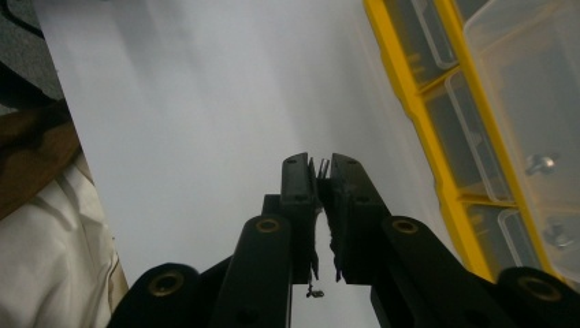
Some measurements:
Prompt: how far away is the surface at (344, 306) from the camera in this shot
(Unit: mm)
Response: about 329 mm

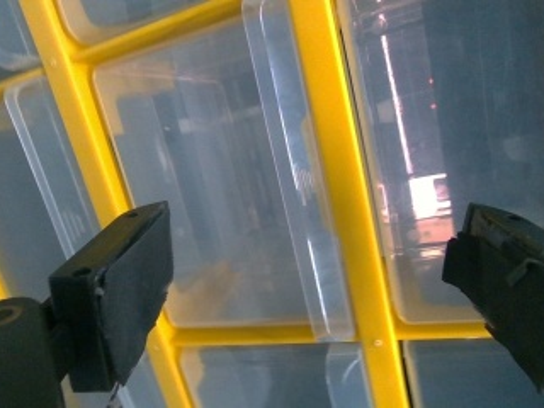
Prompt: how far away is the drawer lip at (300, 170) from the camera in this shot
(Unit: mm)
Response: about 118 mm

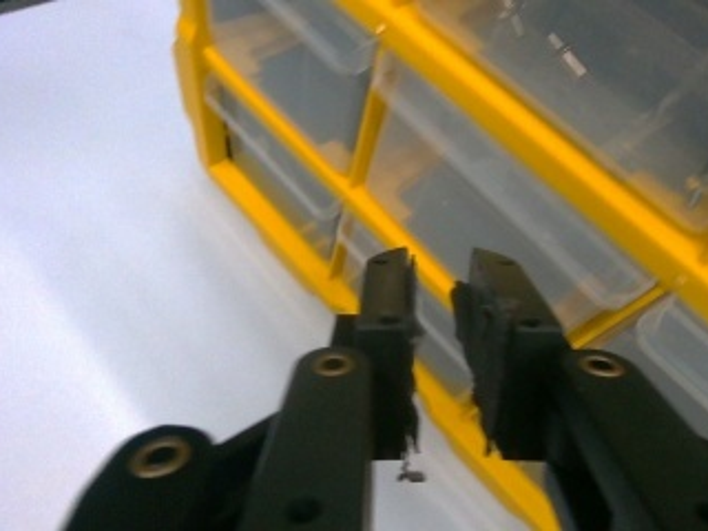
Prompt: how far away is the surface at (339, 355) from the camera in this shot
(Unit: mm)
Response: about 74 mm

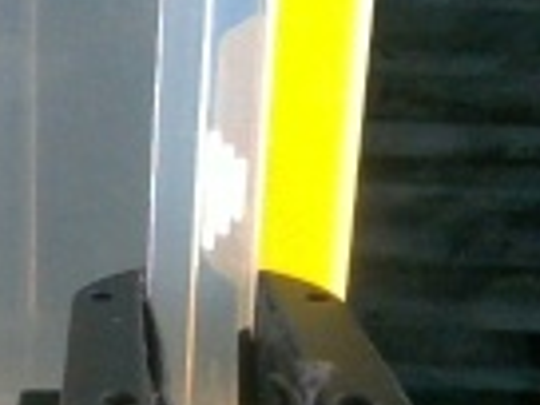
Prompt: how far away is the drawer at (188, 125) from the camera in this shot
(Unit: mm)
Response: about 105 mm

